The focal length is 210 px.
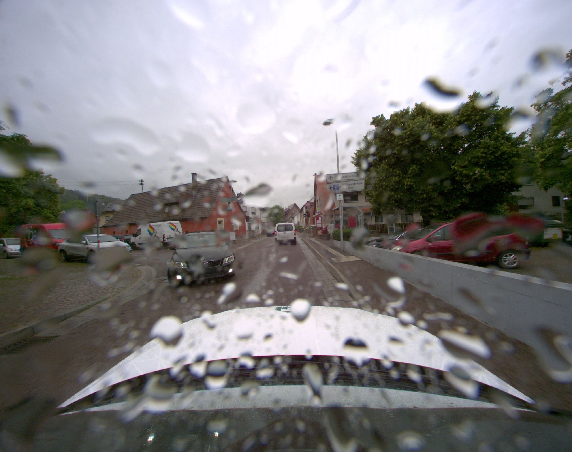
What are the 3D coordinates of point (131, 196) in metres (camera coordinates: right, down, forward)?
(-24.61, -4.36, 33.22)

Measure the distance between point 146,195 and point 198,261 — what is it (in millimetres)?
32381

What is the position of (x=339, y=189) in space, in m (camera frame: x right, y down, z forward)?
(2.31, -1.64, 10.04)

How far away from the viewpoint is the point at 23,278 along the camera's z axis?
7.66m

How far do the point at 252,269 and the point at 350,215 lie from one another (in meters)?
9.01

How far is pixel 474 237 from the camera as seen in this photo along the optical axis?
6.94m

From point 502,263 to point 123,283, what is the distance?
11.7m

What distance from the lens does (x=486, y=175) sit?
10.8m

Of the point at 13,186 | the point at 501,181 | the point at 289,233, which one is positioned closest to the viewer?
the point at 13,186

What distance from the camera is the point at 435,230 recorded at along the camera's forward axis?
7296 millimetres

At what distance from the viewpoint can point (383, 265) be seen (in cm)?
591

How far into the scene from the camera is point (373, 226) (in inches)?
813

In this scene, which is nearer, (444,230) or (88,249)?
(444,230)

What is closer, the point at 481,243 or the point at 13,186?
the point at 481,243

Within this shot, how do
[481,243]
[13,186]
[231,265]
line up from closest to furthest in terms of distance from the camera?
[231,265]
[481,243]
[13,186]

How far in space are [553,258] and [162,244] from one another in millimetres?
23883

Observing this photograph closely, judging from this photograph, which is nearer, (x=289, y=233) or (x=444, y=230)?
(x=444, y=230)

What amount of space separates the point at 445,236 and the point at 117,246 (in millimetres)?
15699

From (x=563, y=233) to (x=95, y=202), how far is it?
23434mm

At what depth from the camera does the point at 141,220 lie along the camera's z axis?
26989 mm

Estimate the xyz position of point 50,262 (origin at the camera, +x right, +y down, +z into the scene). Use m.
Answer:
(-13.82, 2.16, 12.36)

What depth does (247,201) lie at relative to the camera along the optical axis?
136ft

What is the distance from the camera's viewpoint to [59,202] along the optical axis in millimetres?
38901
